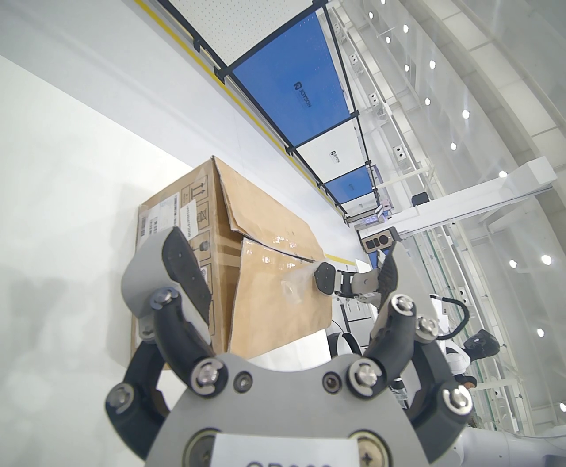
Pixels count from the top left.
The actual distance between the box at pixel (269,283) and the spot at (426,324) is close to 0.22 m.
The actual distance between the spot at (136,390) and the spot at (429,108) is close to 8.13 m.
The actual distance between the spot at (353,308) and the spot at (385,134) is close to 5.71 m.
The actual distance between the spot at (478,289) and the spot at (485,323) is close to 0.99 m.
